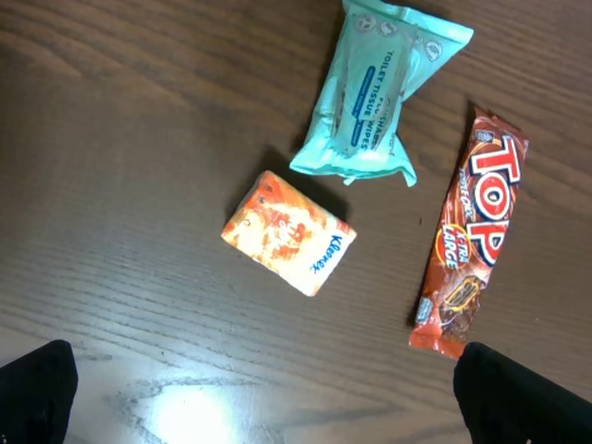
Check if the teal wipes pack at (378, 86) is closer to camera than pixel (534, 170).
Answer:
yes
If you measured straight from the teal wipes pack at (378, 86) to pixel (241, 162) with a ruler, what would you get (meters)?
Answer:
0.101 m or so.
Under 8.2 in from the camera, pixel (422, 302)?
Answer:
no
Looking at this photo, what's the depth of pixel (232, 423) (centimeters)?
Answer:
29.3 cm from the camera.
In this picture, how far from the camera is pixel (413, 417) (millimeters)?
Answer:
Pixel (413, 417) sits about 322 mm away.
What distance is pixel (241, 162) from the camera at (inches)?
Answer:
Roughly 10.9 in from the viewpoint.
